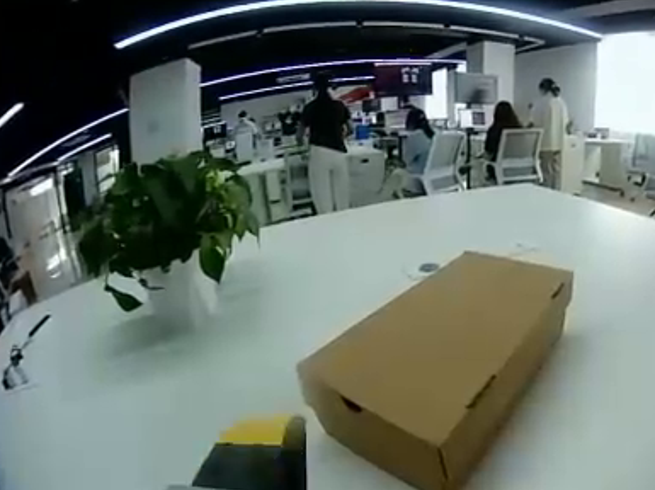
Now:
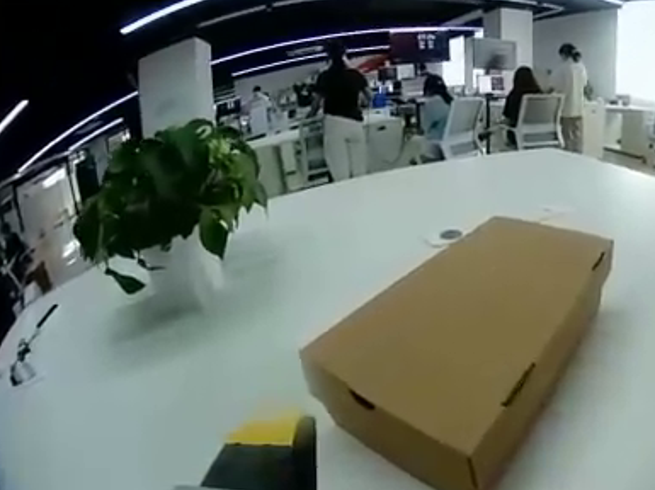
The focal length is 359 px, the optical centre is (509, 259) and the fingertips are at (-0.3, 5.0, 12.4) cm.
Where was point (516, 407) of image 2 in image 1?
[480, 411]
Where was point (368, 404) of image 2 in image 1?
[356, 407]
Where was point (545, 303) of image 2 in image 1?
[507, 327]
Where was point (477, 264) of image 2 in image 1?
[449, 294]
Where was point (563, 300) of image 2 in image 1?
[523, 324]
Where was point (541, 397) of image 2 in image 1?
[506, 407]
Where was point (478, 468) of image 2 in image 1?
[448, 462]
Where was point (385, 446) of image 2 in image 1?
[366, 448]
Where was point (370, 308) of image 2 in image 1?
[357, 330]
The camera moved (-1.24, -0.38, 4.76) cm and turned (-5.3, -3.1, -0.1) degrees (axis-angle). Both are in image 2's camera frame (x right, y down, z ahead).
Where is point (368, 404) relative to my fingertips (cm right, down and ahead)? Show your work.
Match in image 1: (356, 407)
Lens distortion: too large to triangulate
Estimated depth ≈ 19.9 cm
Right of the camera ≈ -8.8 cm
Down from the camera ≈ 9.0 cm
Offset = (right, down, depth) − fingertips = (-8.8, 9.0, 19.9) − (-0.3, 5.0, 12.4) = (-8.5, 4.0, 7.5) cm
Would the fingertips close on that exact spot? no
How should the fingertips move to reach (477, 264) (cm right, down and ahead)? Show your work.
Match in image 1: (449, 294)
Lens distortion: small
With the camera's turn undone = (449, 294) rotated by (5.3, 3.1, 0.1) degrees = (469, 260)
Disparity in x = 469 − 477 = -8 px, too small to triangulate
Estimated depth ≈ 34.7 cm
Right of the camera = (x − centre x) × depth / focal length = (477 − 509) × 34.7 / 359 = -3.1 cm
Down from the camera = (y − centre y) × depth / focal length = (264 − 259) × 34.7 / 359 = 0.5 cm
Offset = (right, down, depth) − fingertips = (-3.1, 0.5, 34.7) − (-0.3, 5.0, 12.4) = (-2.8, -4.5, 22.3) cm
Would the fingertips close on that exact spot? no
